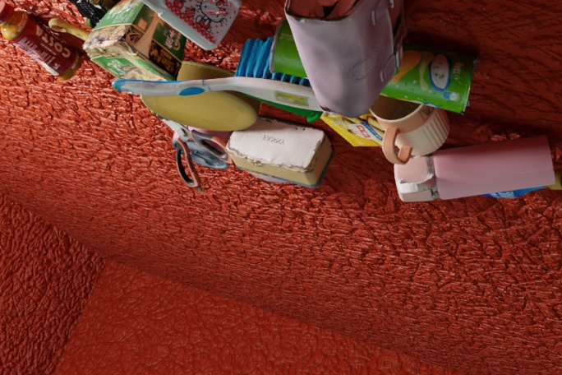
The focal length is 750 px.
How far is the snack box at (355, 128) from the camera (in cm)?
110.2
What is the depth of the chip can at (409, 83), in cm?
89.0
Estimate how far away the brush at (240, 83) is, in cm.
97.6
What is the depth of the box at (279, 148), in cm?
126.3
